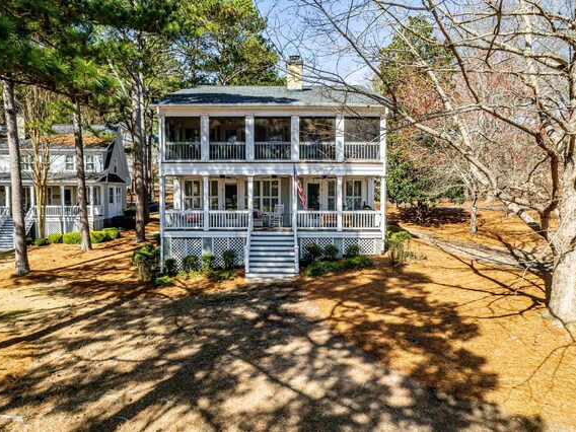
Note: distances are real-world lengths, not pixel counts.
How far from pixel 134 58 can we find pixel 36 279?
9945 mm

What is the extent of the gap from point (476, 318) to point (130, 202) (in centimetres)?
4725

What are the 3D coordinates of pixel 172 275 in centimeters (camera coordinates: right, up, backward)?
(-461, -237, -1356)

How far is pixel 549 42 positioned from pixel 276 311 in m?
9.24

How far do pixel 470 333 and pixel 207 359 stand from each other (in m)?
5.63

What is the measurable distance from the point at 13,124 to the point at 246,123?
9379mm

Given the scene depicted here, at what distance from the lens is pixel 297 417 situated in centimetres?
505

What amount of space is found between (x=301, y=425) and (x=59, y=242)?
21062mm

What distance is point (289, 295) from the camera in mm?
11002

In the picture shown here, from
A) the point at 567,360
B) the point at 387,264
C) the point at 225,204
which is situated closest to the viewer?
the point at 567,360

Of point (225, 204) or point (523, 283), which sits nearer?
point (523, 283)

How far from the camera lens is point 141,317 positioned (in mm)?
9385

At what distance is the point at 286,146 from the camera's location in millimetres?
15977

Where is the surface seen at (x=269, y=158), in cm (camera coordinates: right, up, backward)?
(-86, 261, -1546)

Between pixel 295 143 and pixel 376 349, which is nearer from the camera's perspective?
pixel 376 349

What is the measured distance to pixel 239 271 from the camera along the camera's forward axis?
45.4 ft

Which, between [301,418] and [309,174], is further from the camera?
[309,174]

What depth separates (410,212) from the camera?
28.0 metres

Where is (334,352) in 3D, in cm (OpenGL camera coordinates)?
(95, -281, -705)

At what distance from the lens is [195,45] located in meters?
25.5

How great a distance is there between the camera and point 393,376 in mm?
6034

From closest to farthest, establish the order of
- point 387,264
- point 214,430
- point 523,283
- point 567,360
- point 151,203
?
point 214,430, point 567,360, point 523,283, point 387,264, point 151,203

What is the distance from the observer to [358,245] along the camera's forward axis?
14.9 metres
